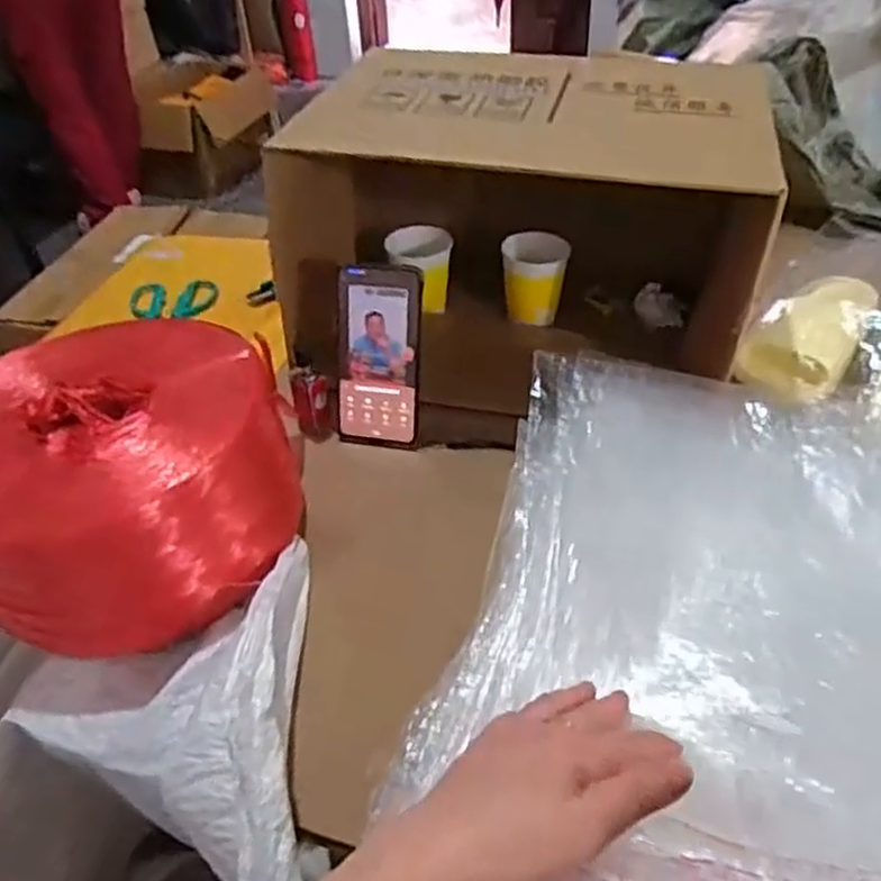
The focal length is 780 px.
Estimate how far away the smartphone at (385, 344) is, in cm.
69.3
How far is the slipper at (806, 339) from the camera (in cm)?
78.8
